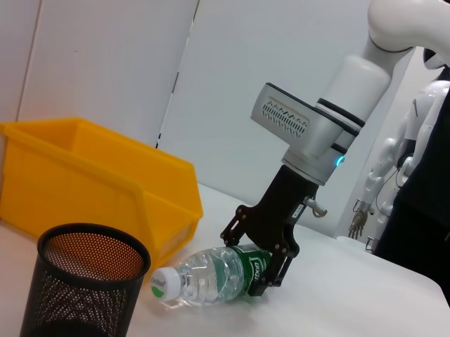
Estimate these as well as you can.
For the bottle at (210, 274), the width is 2.2 inches.
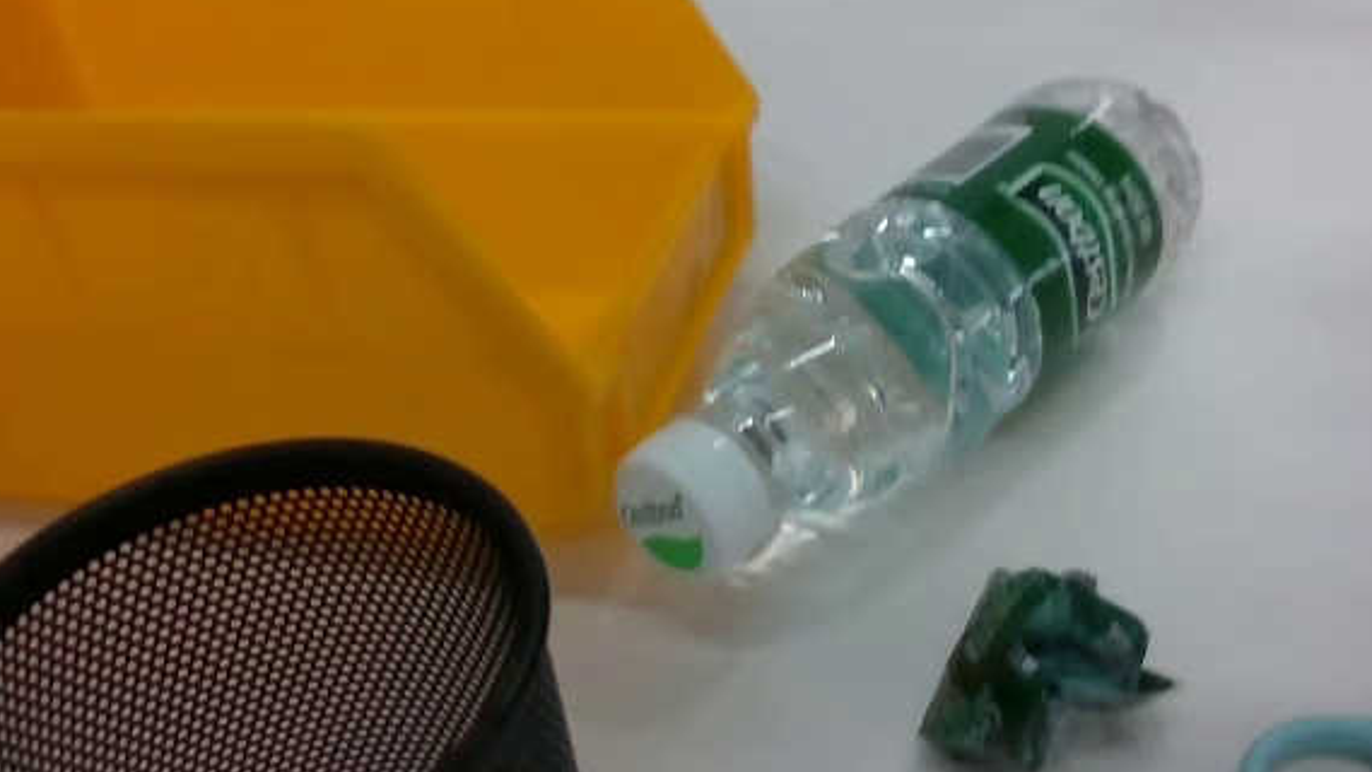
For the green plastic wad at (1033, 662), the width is 1.1 inches.
